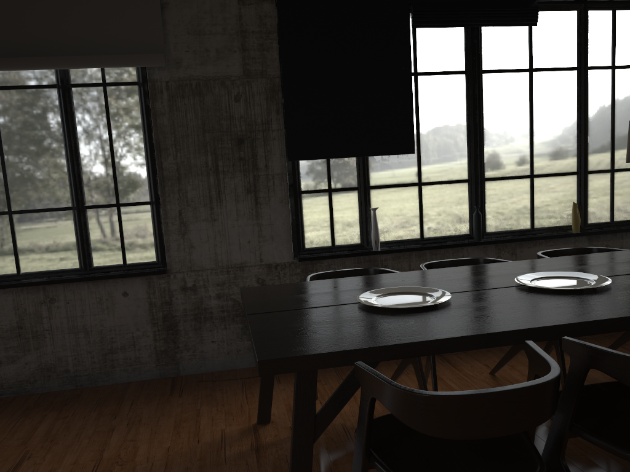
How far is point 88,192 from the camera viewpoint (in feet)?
15.7

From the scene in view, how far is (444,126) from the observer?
17.3 ft

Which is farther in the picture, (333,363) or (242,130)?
(242,130)

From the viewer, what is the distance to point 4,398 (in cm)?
474

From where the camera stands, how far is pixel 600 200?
567 centimetres

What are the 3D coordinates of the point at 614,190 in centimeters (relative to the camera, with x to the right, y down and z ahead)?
(312, -65, 568)

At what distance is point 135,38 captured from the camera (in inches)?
179

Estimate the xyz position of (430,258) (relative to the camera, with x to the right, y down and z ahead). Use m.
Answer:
(1.12, 0.05, 5.30)

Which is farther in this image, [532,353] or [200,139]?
[200,139]

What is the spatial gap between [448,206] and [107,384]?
362 cm

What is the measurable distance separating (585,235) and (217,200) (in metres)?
3.67

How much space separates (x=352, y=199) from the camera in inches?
205

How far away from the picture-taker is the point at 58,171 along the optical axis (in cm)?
471

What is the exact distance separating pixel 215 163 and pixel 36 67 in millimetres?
1582

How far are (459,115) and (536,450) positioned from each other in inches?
150

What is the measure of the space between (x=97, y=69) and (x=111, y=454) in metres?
3.14

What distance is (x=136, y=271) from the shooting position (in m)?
4.82

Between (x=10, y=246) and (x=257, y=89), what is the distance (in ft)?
8.34

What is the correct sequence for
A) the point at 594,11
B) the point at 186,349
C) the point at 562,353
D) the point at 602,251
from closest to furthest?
the point at 562,353 → the point at 602,251 → the point at 186,349 → the point at 594,11

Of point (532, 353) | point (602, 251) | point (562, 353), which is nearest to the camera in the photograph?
point (532, 353)

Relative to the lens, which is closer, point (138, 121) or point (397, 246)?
point (138, 121)

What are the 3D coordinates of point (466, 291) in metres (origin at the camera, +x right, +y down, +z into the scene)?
(0.89, 0.22, 3.23)

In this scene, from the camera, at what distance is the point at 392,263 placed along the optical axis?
5.24 metres
